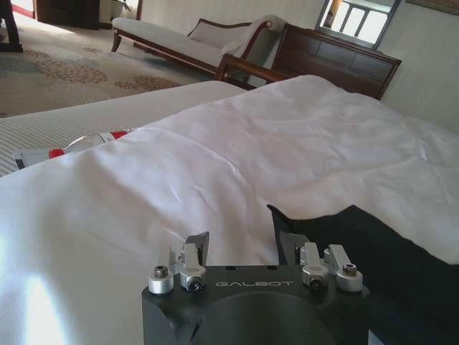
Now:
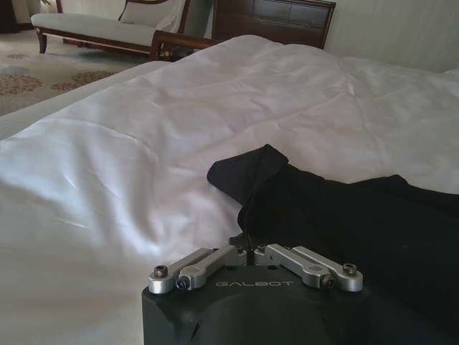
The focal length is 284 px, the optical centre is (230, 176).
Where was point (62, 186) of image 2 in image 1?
[168, 200]
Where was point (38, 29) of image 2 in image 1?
[116, 30]
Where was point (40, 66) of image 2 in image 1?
[109, 63]
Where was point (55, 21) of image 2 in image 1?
[133, 27]
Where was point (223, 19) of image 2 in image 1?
[286, 54]
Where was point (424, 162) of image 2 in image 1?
out of view
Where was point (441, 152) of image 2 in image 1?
out of view
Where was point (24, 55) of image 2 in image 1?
[98, 51]
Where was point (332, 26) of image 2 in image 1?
[392, 82]
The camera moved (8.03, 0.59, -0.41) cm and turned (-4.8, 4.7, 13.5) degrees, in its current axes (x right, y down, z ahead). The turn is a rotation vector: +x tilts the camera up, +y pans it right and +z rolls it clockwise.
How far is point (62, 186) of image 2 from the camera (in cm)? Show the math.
Match in image 1: (168, 200)
Lens distortion: small
With the camera's turn undone = (168, 200) rotated by (4.8, -4.7, -13.5) degrees = (148, 193)
Parallax in x = 148 - 62 = 86 px
Pixels from centre = 148 - 230 = -82 px
Depth = (focal length × move right - pixels from centre × move ahead) / parallax = (284 × 8.03 - (-82) × (-0.41)) / 86 = (2280.52 - 33.62) / 86 = 2246.9 / 86 = 26.1 cm
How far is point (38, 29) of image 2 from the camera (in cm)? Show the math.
Match in image 1: (116, 30)
Lens distortion: small
With the camera's turn undone = (116, 30) rotated by (4.8, -4.7, -13.5) degrees = (45, 28)
Parallax in x = 45 - 38 = 7 px, too small to triangulate
Depth ≈ 296.3 cm
